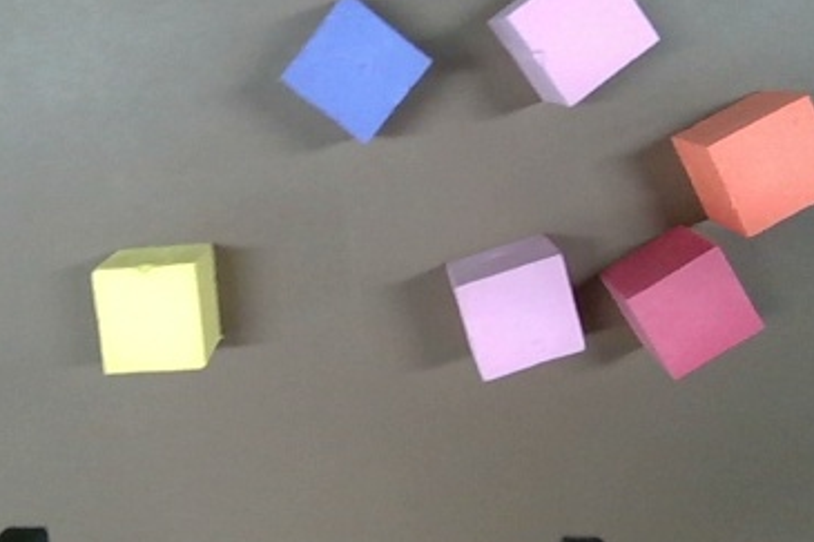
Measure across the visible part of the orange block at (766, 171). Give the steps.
Actual size ≈ 7.2 cm
Edge pixels: (733, 106), (789, 215)
Size in the image = √((789 - 733)² + (215 - 106)²) = 123 px
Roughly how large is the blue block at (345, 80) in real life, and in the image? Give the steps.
Actual size ≈ 5.7 cm
Edge pixels: (322, 110), (389, 26)
Size in the image = √((389 - 322)² + (110 - 26)²) = 107 px
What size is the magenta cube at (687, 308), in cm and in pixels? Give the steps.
Actual size ≈ 7.7 cm
Edge pixels: (649, 244), (716, 355)
Size in the image = √((716 - 649)² + (355 - 244)²) = 130 px
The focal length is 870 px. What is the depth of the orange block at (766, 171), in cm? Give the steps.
Depth = focal length · actual size / size in the image = 870 · 7.2 / 123 = 50.9 cm
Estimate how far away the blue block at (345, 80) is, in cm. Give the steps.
Depth = focal length · actual size / size in the image = 870 · 5.7 / 107 = 46.3 cm
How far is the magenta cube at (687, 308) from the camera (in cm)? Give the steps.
Depth = focal length · actual size / size in the image = 870 · 7.7 / 130 = 51.5 cm
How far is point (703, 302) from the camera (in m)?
0.496
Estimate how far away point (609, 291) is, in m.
0.553
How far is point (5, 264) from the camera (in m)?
0.548
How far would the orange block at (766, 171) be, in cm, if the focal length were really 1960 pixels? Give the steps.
Depth = focal length · actual size / size in the image = 1960 · 7.2 / 123 = 114.7 cm
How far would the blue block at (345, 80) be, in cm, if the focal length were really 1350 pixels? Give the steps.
Depth = focal length · actual size / size in the image = 1350 · 5.7 / 107 = 71.9 cm
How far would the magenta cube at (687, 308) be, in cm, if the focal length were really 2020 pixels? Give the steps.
Depth = focal length · actual size / size in the image = 2020 · 7.7 / 130 = 119.6 cm
